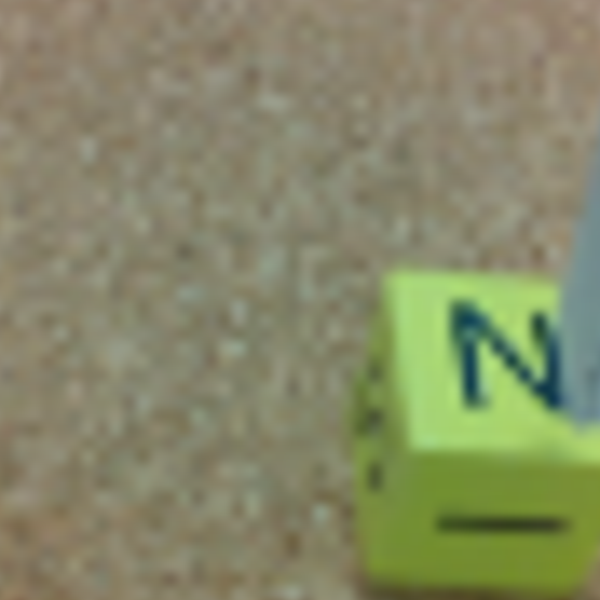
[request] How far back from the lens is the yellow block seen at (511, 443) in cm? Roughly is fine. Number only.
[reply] 20
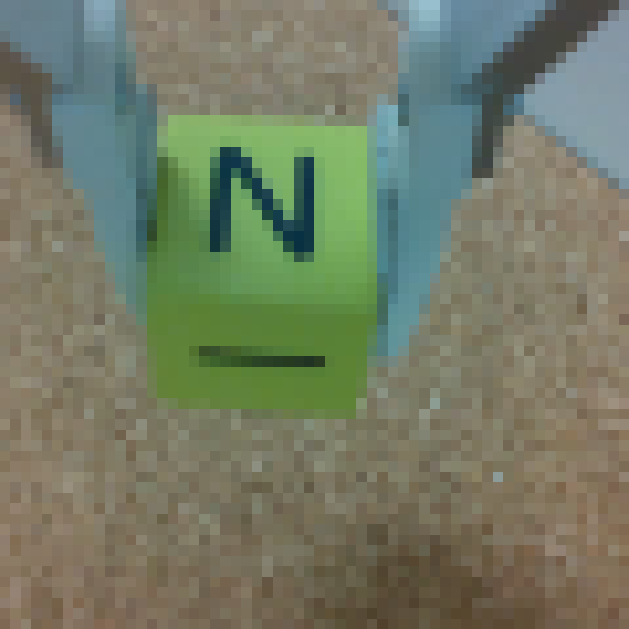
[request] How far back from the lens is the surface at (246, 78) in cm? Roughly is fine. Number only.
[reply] 34
